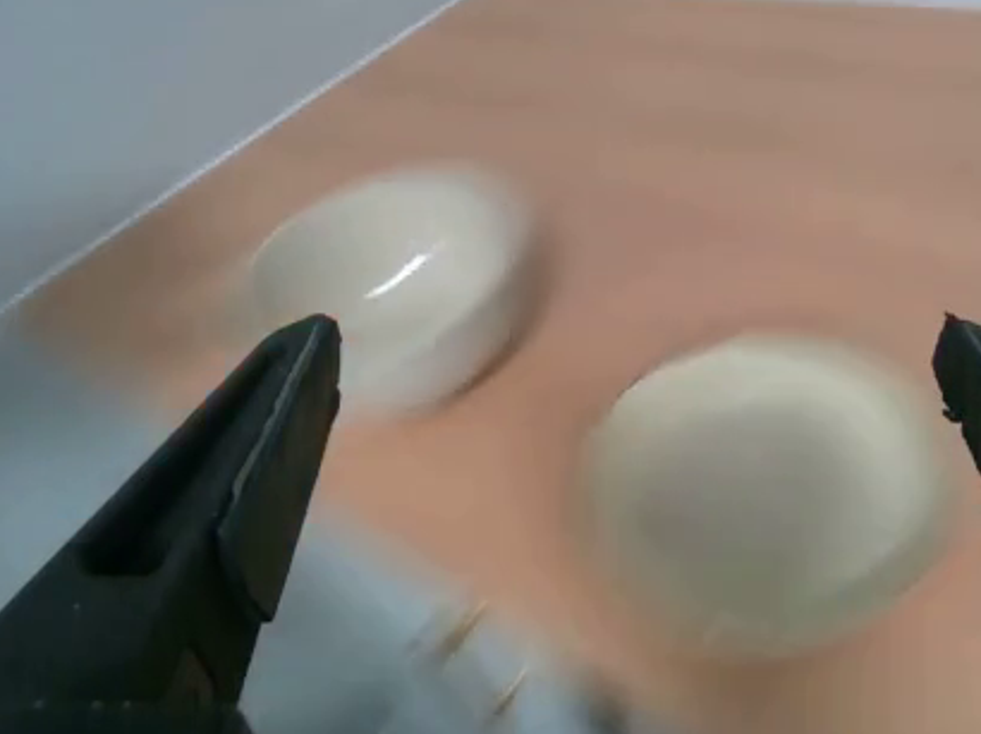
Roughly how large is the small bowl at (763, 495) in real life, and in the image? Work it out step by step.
Physical size ≈ 15.1 cm
Edge pixels: (591, 534), (935, 458)
Apparent size = √((935 − 591)² + (534 − 458)²) = 352 px
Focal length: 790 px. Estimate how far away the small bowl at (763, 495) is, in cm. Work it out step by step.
Distance from the camera = focal length × physical size ÷ apparent size = 790 × 15.1 ÷ 352 = 33.9 cm
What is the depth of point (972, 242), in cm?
44.4
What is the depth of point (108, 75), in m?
0.52
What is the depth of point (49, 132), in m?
0.51
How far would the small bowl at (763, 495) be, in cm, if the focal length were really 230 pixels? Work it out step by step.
Distance from the camera = focal length × physical size ÷ apparent size = 230 × 15.1 ÷ 352 = 9.9 cm
